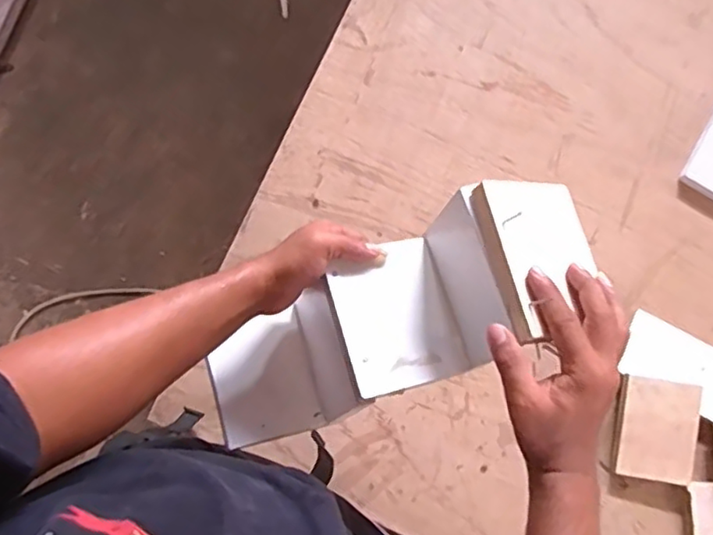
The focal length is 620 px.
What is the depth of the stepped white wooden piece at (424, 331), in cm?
58.1
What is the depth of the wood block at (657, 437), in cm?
79.1
